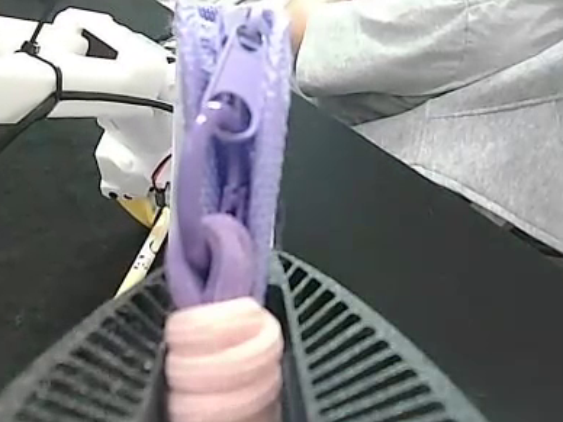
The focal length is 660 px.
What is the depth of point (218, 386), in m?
0.10
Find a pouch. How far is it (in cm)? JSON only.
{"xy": [231, 121], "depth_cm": 11.1}
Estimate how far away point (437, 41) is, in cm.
67.8
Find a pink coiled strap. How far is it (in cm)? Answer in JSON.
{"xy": [225, 367], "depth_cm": 10.3}
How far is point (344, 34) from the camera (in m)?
0.74
